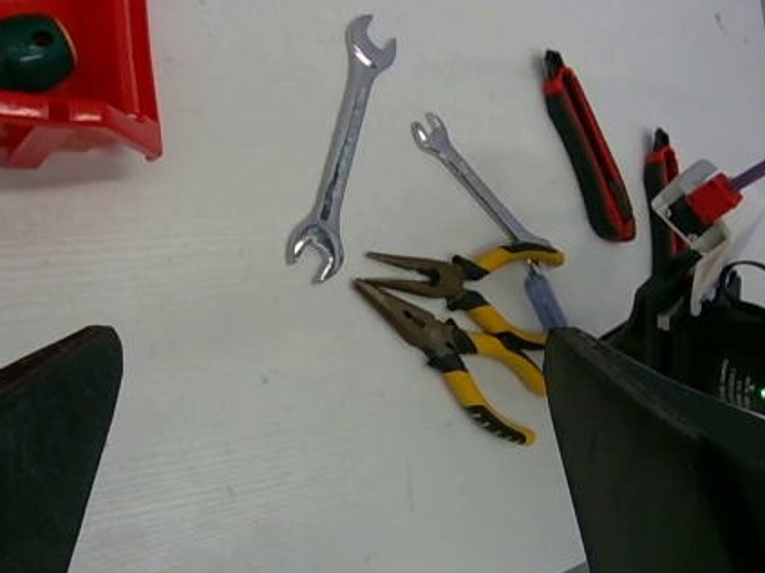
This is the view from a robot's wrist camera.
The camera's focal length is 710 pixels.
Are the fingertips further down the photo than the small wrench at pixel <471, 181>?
Yes.
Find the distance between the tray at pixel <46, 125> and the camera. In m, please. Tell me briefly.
Approximately 0.253 m.
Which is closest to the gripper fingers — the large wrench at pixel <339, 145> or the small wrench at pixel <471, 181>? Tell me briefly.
My pick is the large wrench.
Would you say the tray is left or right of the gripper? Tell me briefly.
Left, I think.
